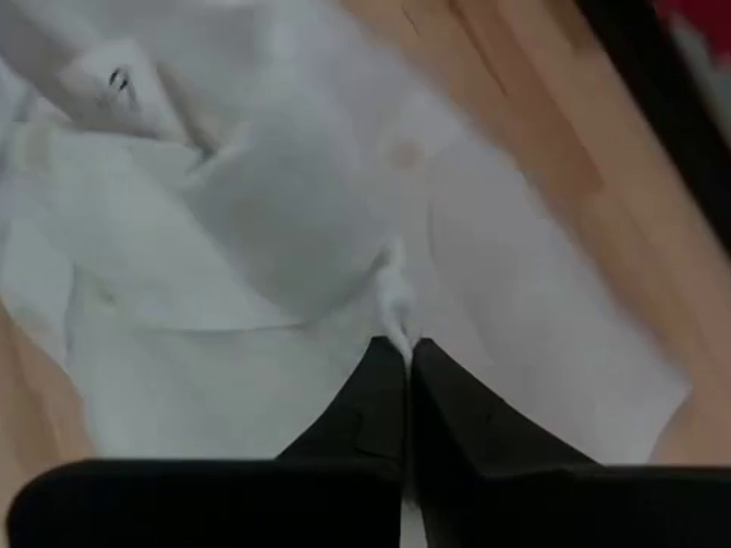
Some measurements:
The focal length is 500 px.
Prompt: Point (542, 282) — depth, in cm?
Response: 26.8

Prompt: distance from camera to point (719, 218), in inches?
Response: 10.6

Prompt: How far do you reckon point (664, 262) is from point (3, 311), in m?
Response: 0.374

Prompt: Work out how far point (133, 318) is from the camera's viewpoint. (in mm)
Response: 257

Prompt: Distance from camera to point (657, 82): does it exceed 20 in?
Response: No.

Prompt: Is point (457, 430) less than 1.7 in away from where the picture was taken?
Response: No.

